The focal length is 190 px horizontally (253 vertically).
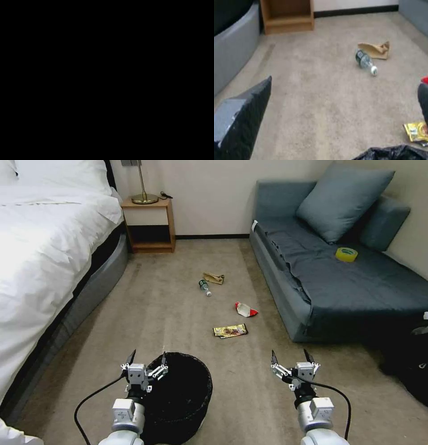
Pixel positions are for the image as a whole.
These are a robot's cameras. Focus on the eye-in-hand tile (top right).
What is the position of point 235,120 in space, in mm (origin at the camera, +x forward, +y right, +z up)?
(95, -42, -15)

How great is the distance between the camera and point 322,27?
63.75 inches

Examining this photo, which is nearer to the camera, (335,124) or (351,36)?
(335,124)

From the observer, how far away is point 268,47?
4.459 ft

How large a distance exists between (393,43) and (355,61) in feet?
1.098

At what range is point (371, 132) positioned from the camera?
660mm

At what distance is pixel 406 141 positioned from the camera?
2.023 ft

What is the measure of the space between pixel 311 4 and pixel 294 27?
19.5cm

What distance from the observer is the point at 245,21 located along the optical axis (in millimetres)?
1178

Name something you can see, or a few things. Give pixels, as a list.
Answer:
- small clear bottle (365,61)

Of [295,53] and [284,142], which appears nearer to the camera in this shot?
[284,142]

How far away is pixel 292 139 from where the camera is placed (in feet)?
2.193

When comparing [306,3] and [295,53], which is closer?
[295,53]

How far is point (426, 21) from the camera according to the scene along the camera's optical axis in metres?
1.281

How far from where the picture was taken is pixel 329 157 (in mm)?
594

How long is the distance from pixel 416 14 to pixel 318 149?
121.3 cm

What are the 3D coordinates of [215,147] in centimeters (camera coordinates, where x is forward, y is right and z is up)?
(8.5, -4.6, -2.2)

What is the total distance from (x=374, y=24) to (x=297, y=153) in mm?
1203
